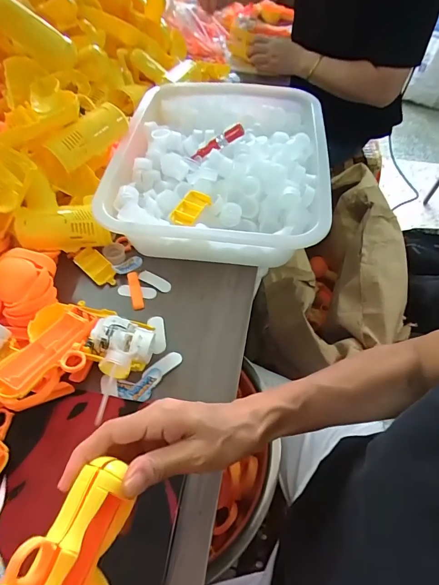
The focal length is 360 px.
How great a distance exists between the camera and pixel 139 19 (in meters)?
0.77

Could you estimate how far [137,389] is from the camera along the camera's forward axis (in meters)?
0.40

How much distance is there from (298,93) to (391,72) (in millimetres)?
280

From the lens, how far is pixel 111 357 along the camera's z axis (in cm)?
37.6

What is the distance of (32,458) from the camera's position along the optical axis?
1.173ft

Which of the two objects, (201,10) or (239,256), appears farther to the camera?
(201,10)

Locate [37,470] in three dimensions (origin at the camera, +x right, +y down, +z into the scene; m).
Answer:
(-0.175, 0.172, 0.351)

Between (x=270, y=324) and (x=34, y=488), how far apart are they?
0.49m

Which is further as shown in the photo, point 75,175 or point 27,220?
point 75,175

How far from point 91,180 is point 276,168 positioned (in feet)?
0.87

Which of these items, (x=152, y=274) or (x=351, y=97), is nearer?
(x=152, y=274)

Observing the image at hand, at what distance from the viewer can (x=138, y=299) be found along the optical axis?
1.550 ft

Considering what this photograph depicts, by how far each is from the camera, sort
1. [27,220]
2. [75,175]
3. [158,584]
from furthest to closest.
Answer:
[75,175], [27,220], [158,584]

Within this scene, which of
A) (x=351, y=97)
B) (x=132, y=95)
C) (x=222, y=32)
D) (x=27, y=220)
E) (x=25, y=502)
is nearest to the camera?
(x=25, y=502)

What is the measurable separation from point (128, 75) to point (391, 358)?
670 millimetres

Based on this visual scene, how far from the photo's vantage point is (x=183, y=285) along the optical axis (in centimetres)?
49.1

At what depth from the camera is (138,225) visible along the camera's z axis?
1.438ft

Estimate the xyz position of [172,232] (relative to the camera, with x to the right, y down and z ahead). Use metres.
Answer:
(-0.057, -0.072, 0.440)

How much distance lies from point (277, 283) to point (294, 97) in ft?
1.09

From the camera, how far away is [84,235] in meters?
0.48

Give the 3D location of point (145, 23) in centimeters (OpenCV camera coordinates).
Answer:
(-15.3, -55.8, 75.6)

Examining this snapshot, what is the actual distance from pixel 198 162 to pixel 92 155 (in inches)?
6.09

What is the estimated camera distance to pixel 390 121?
968 millimetres
